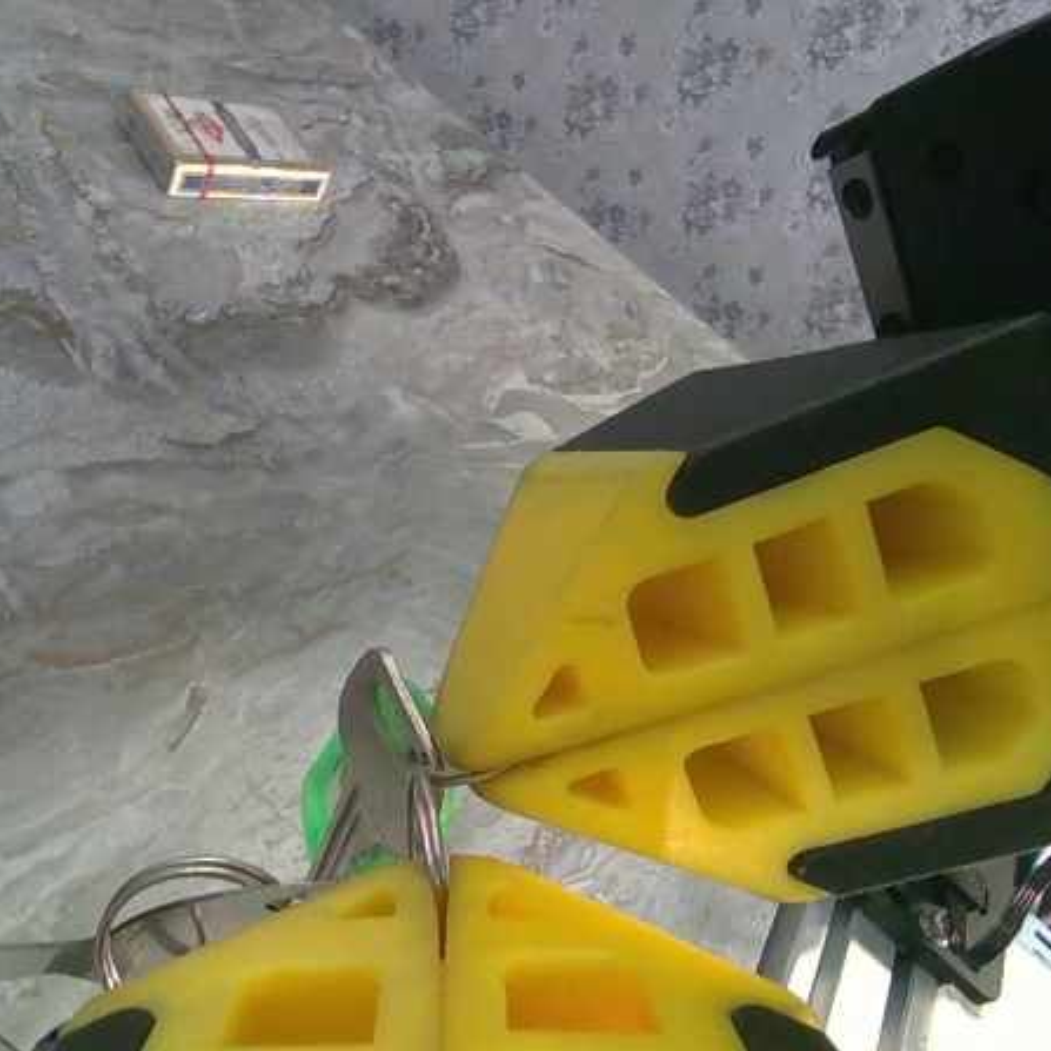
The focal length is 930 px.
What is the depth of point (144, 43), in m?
0.503
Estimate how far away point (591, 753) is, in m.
0.095
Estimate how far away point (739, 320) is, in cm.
67.7
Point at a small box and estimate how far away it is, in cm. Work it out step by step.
Pixel: (210, 151)
Endpoints: (132, 137), (327, 169)
Apparent size = sqrt((327 - 132)^2 + (169 - 137)^2) = 198 px
Real size: about 9.5 cm
Depth = focal length * real size / apparent size = 930 * 9.5 / 198 = 44.6 cm
